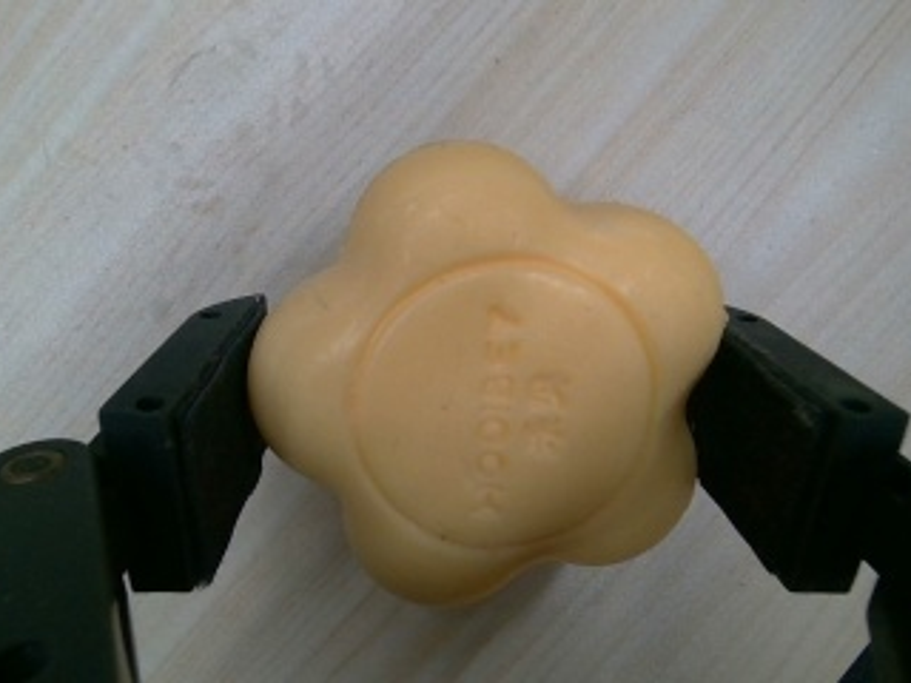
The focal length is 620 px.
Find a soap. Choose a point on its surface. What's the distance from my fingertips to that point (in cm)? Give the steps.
Where the fingertips would meet: pixel (485, 352), depth: about 11.2 cm
Soap: pixel (476, 362), depth: about 7.5 cm
Ahead = object depth - fingertip depth = 7.5 - 11.2 = -3.7 cm
Right of the fingertips: about -0.4 cm
Down from the fingertips: about 0.1 cm
Distance = sqrt(ahead^2 + right^2 + down^2) = sqrt((-3.7)^2 + (-0.4)^2 + 0.1^2) = 3.7 cm
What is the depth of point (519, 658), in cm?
12.0
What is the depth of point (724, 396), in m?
0.087
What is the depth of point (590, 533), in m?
0.084
